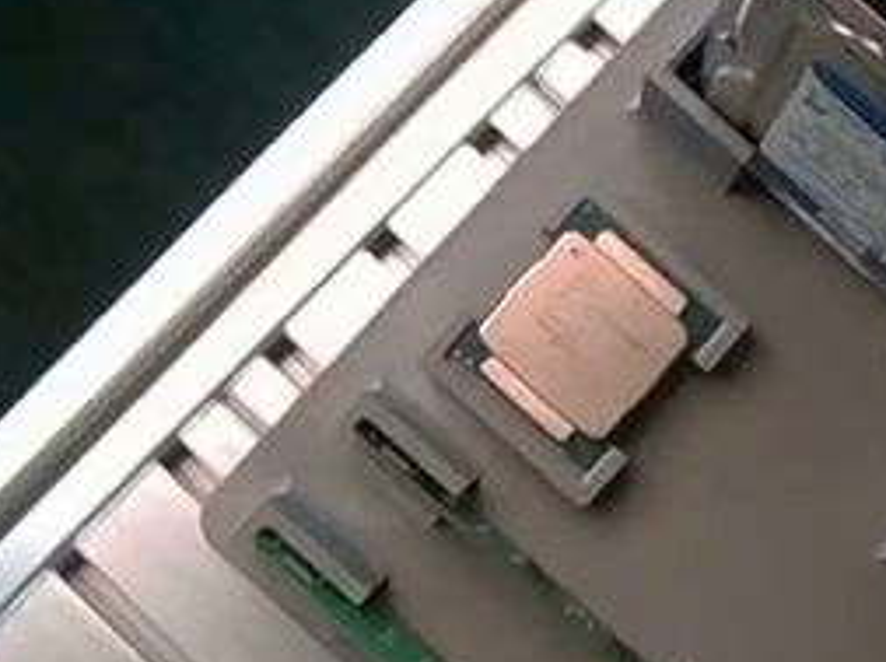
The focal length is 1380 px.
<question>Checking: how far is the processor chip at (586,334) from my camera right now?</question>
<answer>35.1 centimeters</answer>
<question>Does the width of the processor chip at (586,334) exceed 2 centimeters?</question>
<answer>yep</answer>
